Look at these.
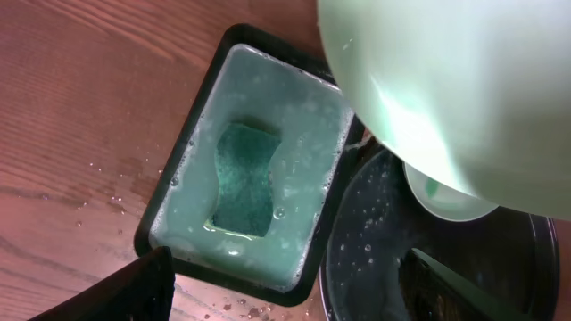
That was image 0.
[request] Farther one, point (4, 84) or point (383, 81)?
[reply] Point (4, 84).
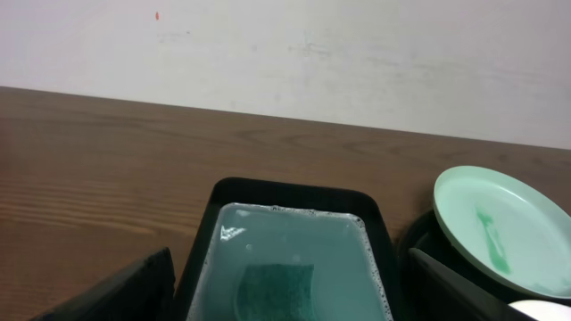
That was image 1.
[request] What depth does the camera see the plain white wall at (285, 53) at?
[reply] 555 millimetres.
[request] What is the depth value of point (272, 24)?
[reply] 527 millimetres.
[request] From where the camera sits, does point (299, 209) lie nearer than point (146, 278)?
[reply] No.
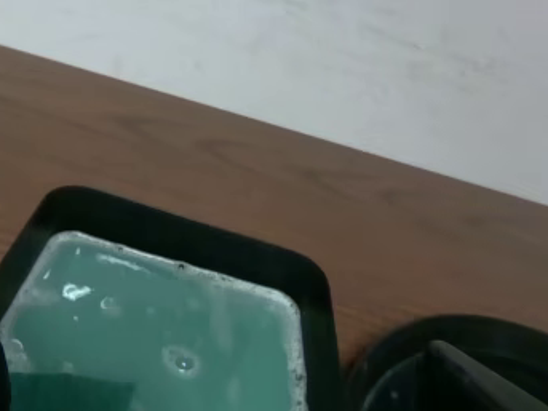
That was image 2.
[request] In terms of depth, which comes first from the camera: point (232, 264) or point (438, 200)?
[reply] Point (232, 264).
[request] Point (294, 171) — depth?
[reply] 549 millimetres.
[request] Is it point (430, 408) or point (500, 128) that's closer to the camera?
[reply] Point (430, 408).
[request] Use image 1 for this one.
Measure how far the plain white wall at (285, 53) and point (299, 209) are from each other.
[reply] 332 millimetres.
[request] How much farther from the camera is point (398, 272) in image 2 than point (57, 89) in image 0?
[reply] 163 millimetres.
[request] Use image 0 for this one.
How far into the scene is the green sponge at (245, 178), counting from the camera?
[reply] 317 millimetres.
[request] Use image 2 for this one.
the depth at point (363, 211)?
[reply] 537 millimetres.
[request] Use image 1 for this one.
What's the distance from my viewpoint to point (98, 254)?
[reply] 277 millimetres.
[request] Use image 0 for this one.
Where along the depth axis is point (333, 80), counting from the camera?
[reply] 365 millimetres.
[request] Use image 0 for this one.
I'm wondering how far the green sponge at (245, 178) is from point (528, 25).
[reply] 257 millimetres.
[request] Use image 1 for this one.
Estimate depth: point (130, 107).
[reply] 564 millimetres.
